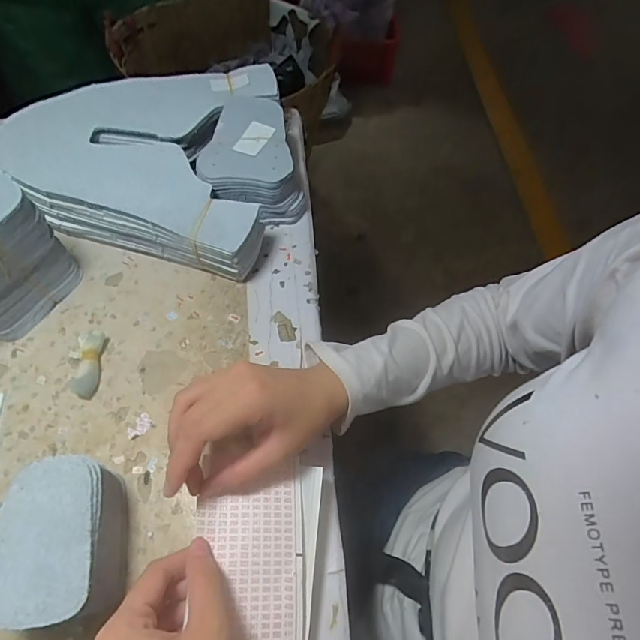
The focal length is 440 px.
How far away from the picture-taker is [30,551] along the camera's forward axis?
242mm

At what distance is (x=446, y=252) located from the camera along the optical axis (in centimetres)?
163.0

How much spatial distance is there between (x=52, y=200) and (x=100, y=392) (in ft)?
0.62

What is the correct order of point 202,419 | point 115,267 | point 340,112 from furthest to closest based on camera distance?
point 340,112 > point 115,267 > point 202,419

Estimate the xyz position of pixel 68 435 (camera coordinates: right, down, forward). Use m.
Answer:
(-0.203, 0.094, 0.340)

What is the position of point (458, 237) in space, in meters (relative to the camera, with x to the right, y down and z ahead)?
(0.499, -0.294, 1.666)

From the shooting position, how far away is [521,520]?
0.692ft

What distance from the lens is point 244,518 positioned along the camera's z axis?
0.916 ft

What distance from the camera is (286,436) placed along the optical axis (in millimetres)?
278

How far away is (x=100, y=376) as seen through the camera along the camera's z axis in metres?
0.37

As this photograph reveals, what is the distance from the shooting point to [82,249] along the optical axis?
439 mm

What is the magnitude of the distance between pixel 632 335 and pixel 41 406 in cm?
40.8

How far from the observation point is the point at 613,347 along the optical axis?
0.22 m

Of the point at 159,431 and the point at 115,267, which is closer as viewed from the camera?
the point at 159,431

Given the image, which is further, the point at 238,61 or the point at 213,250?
the point at 238,61

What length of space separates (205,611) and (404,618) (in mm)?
195

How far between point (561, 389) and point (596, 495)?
0.06m

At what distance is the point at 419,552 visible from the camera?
36.1 centimetres

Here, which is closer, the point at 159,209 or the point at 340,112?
the point at 159,209

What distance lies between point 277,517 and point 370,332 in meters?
1.35

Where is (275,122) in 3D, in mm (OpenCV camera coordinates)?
(-47, -200, 467)

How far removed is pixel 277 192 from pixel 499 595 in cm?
35.8

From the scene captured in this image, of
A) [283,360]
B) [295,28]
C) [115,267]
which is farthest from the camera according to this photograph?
[295,28]
